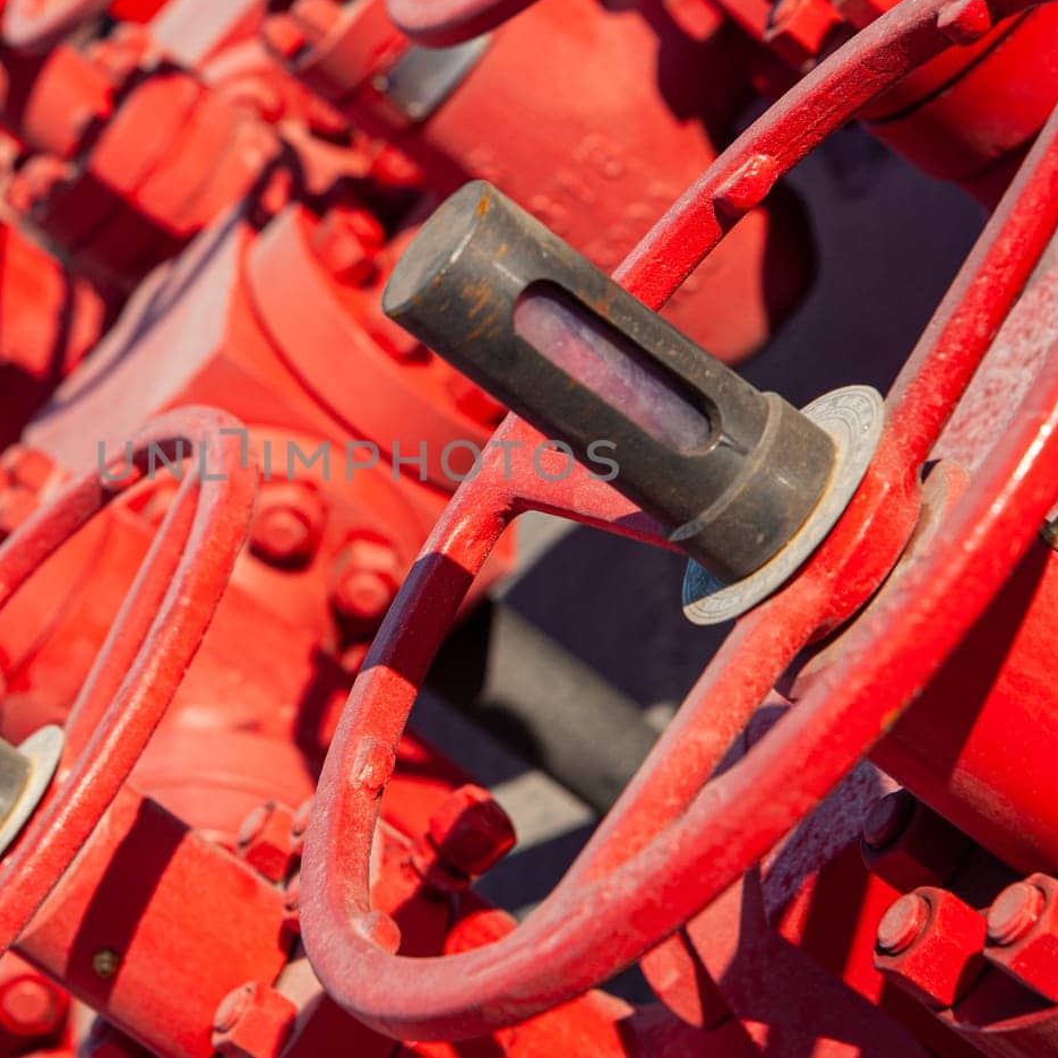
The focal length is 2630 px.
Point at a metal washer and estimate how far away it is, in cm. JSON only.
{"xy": [848, 474], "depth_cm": 89.6}
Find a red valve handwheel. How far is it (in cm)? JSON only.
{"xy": [863, 544], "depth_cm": 88.4}
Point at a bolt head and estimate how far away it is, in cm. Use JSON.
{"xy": [1048, 937], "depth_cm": 96.8}
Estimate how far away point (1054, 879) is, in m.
0.987
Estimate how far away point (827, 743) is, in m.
0.775
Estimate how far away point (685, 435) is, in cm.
90.0
